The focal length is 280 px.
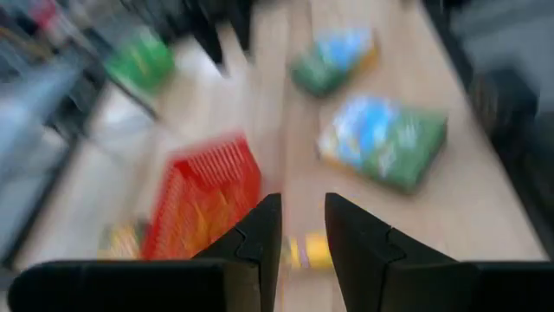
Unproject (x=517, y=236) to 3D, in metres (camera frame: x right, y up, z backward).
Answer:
(0.174, -0.057, -0.203)

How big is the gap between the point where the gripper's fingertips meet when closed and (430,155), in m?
0.177

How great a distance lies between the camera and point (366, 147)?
26.6 centimetres

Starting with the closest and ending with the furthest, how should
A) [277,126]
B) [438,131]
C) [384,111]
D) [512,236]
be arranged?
1. [512,236]
2. [438,131]
3. [384,111]
4. [277,126]

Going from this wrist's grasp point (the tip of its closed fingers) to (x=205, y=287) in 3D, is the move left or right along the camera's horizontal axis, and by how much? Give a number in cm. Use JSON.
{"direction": "left", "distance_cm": 1.9}

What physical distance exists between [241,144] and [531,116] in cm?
24.9

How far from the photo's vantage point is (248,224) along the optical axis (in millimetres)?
78

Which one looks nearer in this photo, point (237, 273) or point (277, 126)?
point (237, 273)

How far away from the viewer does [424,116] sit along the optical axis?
257 mm

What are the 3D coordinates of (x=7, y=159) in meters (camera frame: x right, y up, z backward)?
(-0.325, -0.001, -0.331)

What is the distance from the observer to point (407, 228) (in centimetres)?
23.9

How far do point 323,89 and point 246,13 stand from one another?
125 mm

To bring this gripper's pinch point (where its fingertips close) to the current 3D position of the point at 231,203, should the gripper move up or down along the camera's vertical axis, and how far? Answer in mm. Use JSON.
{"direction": "down", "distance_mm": 33}

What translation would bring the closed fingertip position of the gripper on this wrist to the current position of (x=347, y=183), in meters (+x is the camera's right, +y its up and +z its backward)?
(0.059, -0.006, -0.176)

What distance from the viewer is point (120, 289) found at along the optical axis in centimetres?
3.6

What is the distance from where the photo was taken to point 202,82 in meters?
0.529

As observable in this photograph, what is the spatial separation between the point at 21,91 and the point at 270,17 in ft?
1.479

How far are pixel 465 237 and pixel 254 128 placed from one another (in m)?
0.273

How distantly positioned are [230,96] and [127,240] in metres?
0.258

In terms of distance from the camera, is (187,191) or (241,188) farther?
(187,191)

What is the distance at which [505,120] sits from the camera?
0.675ft

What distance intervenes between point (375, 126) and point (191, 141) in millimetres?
287

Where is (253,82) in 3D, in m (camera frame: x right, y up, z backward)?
(-0.042, 0.123, -0.455)

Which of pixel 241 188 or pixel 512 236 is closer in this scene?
pixel 512 236

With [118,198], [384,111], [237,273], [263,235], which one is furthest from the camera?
[118,198]

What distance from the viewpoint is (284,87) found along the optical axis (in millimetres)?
413

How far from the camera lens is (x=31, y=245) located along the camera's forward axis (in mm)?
487
